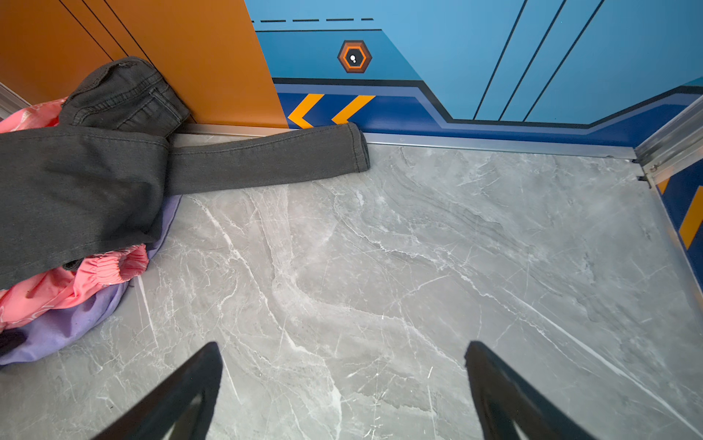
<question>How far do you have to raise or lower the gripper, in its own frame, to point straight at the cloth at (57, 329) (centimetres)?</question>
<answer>16.6 cm down</answer>
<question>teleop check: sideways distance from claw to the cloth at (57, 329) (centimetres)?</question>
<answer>34.6 cm to the left</answer>
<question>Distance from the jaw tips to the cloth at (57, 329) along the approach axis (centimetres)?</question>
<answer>Approx. 15.1 cm</answer>
